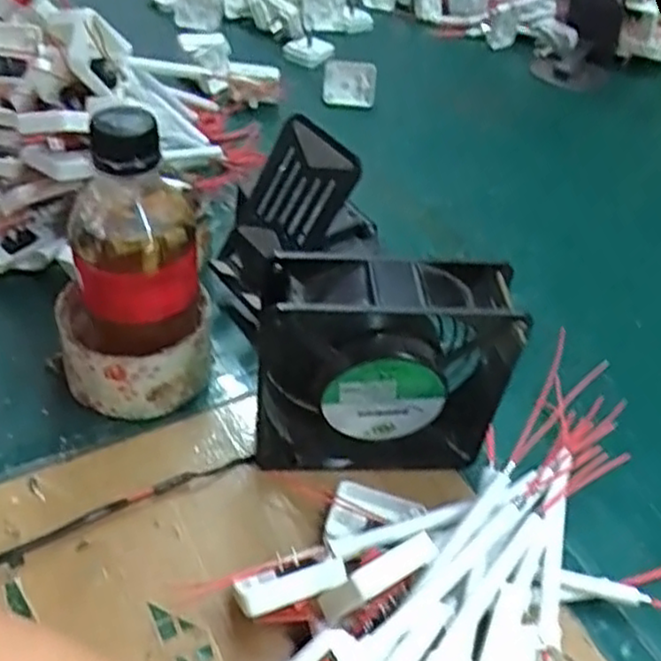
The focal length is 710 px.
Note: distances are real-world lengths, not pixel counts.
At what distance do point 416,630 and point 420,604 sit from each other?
1.0cm

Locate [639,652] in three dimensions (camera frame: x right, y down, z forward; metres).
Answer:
(0.146, 0.152, 0.335)

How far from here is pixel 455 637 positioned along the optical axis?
0.288 m

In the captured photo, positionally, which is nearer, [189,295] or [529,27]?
[189,295]

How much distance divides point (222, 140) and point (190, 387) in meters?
0.285

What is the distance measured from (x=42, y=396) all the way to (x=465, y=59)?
1.939ft

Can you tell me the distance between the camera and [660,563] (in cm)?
36.4

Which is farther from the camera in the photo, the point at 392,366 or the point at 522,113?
the point at 522,113

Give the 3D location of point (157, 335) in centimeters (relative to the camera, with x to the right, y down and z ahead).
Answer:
(-9.0, 0.3, 36.6)

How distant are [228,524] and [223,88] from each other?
0.453 metres

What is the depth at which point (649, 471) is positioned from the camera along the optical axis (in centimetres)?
40.2

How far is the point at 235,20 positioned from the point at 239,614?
0.654 metres

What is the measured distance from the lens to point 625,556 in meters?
0.362

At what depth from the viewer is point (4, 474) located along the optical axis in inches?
14.29

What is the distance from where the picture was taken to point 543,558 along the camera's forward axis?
13.22 inches

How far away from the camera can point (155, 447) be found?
0.381 meters

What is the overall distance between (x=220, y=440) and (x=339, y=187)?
0.157 metres

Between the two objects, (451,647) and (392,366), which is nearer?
(451,647)

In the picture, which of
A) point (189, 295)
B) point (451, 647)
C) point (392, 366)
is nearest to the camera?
point (451, 647)

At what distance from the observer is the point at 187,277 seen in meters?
0.346

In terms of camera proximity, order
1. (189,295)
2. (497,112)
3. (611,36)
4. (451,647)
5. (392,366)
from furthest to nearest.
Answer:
(611,36), (497,112), (189,295), (392,366), (451,647)

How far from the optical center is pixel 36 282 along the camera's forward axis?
45.7 cm

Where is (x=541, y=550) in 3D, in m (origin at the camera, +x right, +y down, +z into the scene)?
(0.100, 0.105, 0.337)
